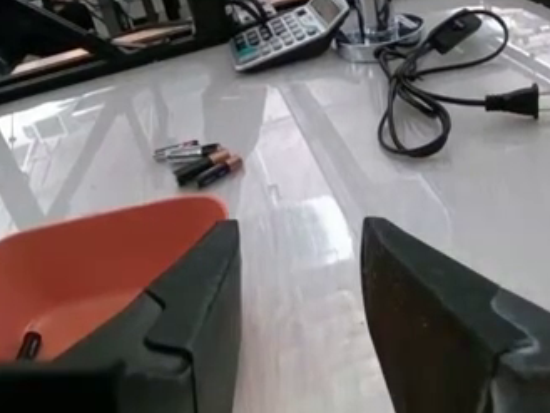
remaining stroke from the gripper tips to the plug at [520, 101] (inches):
11
